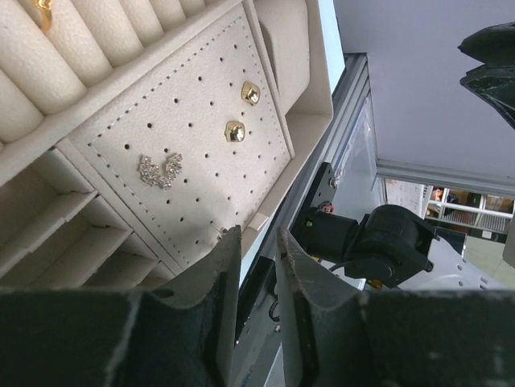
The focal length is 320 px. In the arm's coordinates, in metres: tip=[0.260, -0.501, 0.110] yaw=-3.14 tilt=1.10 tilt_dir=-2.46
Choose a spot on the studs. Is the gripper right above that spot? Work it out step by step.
Studs: at (233, 131)
Going straight down, the gripper lands at: (224, 225)
Error right in the image ≈ 0.008 m
Error up in the image ≈ 0.047 m
Image right, in the arm's axes = (cos(yaw), sin(yaw)) = (cos(-3.14), sin(-3.14)) = (-1.000, -0.002)
Image up, in the arm's axes = (-sin(yaw), cos(yaw)) = (0.002, -1.000)
Move = error right × image right + error up × image up = 0.008 × (-1.000, -0.002) + 0.047 × (0.002, -1.000) = (-0.008, -0.047) m
New position = tip + move = (0.260, -0.501) + (-0.008, -0.047) = (0.252, -0.548) m
Distance to move = √((-0.008)² + (-0.047)²) = 0.048 m
Lined up (within 0.02 m)? 0.048 ≥ 0.02, so no
